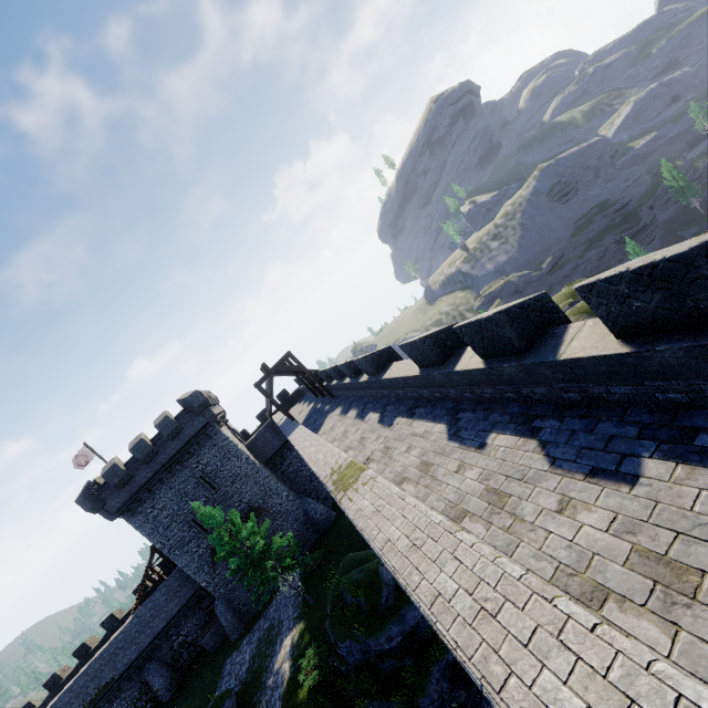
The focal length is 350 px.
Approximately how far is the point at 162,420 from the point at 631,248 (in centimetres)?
8915

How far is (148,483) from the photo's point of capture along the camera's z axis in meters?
28.7

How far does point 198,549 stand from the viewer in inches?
1163

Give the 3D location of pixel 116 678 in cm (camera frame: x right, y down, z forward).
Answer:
(-1982, 2711, 2956)

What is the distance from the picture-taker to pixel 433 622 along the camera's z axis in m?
3.68

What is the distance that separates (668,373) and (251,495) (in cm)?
3208

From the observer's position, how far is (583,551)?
13.6 ft

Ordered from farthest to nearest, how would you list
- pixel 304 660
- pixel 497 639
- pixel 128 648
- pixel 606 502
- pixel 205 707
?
pixel 128 648
pixel 205 707
pixel 304 660
pixel 606 502
pixel 497 639

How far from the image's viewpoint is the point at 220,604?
29.3 metres

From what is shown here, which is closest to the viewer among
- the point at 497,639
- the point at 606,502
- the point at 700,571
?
the point at 497,639

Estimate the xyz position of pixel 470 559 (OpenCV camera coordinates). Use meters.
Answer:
(1.29, 2.27, 3.92)

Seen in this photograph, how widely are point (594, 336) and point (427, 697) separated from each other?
50.1 ft

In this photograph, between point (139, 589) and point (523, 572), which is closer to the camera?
point (523, 572)

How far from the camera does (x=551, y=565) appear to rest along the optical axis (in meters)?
4.29

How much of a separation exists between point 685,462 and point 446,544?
290cm

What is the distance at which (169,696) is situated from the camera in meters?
29.6

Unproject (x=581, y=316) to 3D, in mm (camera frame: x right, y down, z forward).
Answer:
(21774, -3550, 33906)

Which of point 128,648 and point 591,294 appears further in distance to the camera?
point 128,648

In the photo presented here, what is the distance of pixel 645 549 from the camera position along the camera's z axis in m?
3.71

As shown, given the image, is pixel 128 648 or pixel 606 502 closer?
pixel 606 502

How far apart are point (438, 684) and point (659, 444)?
14465mm

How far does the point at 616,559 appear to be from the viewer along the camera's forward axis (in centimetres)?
382

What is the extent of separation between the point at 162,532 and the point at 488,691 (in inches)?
1310
